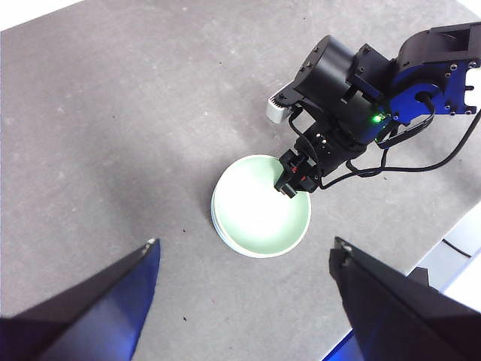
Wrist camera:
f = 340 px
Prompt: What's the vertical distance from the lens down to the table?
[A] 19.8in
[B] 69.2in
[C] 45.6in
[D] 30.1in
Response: [A] 19.8in

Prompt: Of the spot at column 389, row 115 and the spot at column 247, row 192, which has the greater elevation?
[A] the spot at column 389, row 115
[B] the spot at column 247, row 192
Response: [A] the spot at column 389, row 115

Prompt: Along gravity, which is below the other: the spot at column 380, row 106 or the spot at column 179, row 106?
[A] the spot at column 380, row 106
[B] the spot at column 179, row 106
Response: [B] the spot at column 179, row 106

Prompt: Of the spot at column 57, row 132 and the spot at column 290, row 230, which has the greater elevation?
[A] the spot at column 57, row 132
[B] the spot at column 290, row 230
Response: [B] the spot at column 290, row 230

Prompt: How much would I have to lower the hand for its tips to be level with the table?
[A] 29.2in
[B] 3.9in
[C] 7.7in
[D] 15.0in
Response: [D] 15.0in

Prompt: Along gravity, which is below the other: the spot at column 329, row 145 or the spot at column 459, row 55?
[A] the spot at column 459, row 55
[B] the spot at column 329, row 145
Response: [B] the spot at column 329, row 145

